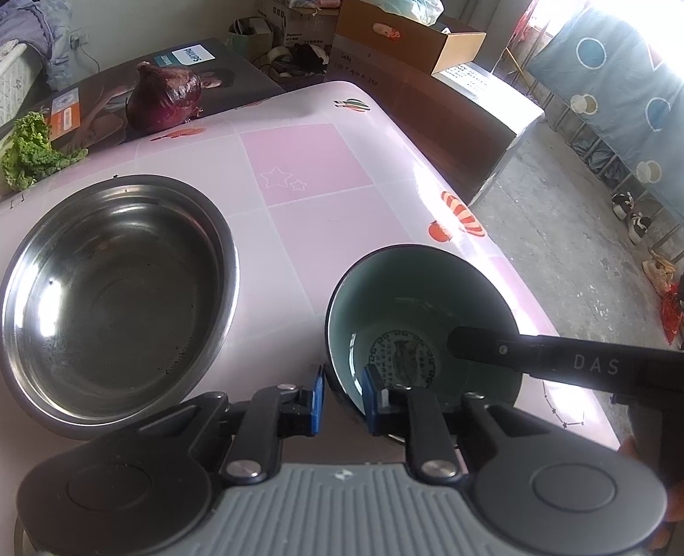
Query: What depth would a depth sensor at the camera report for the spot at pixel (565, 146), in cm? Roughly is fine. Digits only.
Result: 166
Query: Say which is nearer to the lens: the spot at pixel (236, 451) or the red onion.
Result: spot at pixel (236, 451)
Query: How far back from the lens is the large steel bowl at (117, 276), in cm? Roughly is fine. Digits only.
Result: 19
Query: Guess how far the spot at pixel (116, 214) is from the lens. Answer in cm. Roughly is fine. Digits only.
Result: 19
